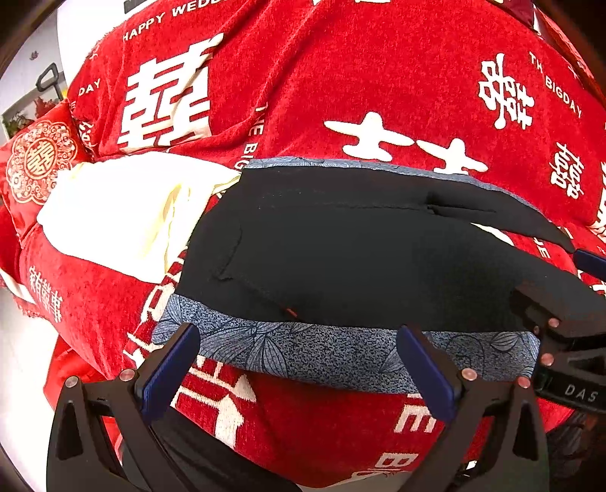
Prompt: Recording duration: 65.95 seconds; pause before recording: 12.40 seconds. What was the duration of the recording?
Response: The recording lasted 65.95 seconds.

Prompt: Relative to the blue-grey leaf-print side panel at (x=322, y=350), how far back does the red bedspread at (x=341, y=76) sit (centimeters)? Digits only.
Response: 18.1

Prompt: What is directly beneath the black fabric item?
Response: A red cover with white designs

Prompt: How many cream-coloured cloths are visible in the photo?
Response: One

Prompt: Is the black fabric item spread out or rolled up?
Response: Spread out

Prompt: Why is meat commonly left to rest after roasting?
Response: Resting helps the meat retain more of its juices when it is carved.

